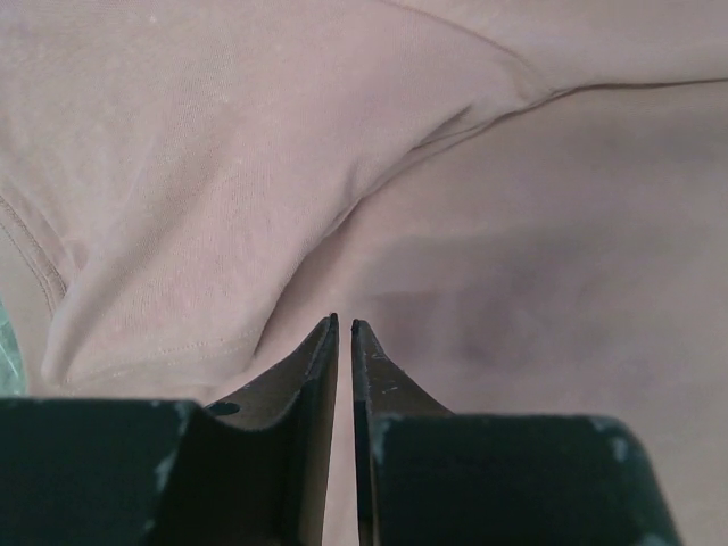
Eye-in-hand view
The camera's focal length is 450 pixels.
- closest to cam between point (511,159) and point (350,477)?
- Point (511,159)
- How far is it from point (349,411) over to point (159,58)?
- About 15.4 cm
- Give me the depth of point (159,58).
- About 15.7 cm
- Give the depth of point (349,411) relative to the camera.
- About 18.9 cm
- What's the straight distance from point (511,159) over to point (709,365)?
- About 10.7 cm
